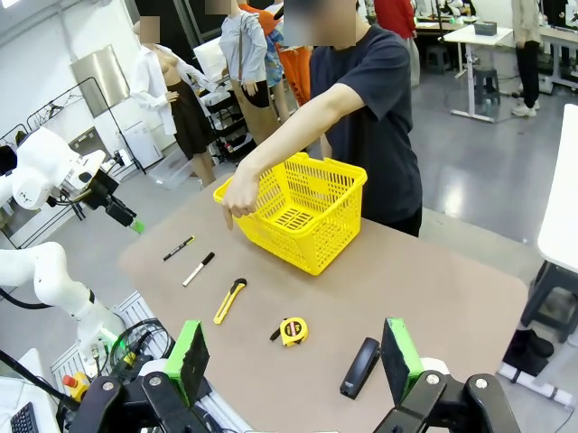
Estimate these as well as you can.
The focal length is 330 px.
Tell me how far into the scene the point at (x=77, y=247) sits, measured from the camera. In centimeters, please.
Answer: 311.4 centimeters
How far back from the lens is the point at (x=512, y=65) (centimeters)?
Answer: 377.2 centimeters
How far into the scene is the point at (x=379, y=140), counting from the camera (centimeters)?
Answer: 86.4 centimeters
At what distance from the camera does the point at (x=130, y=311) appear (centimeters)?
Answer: 108.7 centimeters
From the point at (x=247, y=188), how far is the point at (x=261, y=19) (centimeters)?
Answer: 211.4 centimeters
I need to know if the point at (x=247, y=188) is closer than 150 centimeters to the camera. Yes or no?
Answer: yes
